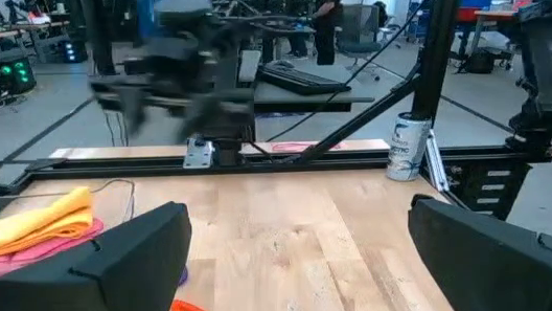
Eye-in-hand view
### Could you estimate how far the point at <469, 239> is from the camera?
8.0 cm

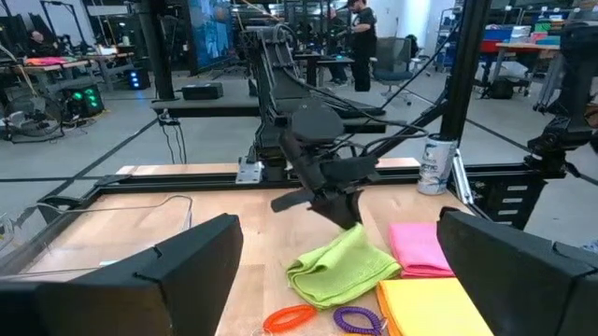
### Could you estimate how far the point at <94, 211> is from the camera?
61.2 cm

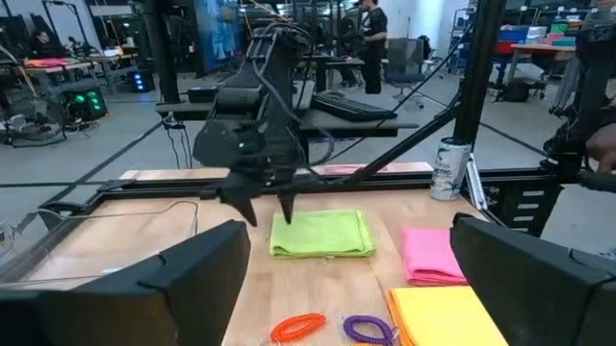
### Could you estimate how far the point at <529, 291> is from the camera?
7.0 cm

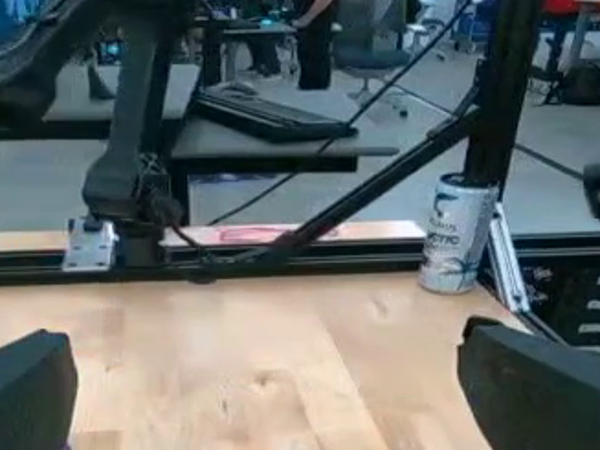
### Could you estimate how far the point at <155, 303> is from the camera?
62.3 cm

